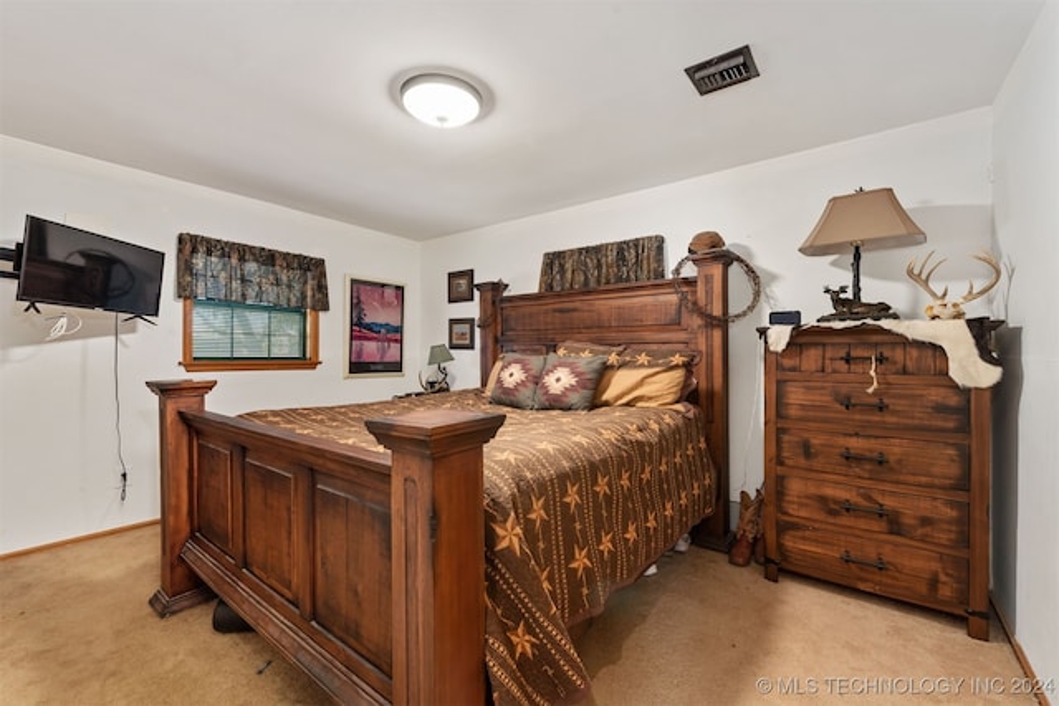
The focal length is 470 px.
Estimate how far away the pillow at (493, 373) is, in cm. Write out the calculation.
Opposite edges: (501, 354), (487, 397)
Real size ≈ 31.6 cm
Size in pixels = √((501 - 487)² + (397 - 354)²) = 45 px
Depth = focal length · real size / size in pixels = 470 · 31.6 / 45 = 330.0 cm
